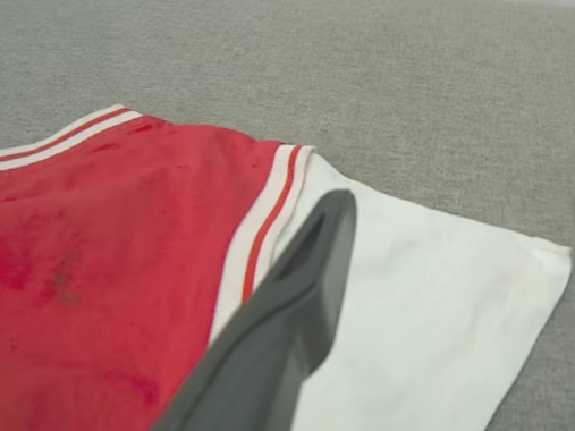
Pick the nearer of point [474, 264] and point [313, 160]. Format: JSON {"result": "point [474, 264]"}
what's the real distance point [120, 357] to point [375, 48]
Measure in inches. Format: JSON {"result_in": 8.4}
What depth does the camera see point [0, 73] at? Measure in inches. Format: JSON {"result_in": 13.5}
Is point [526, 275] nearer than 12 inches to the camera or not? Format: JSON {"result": true}
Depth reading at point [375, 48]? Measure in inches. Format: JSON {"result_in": 12.8}
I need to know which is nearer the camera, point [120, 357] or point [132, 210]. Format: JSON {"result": "point [120, 357]"}
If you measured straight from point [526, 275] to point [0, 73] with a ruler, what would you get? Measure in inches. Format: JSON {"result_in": 11.6}
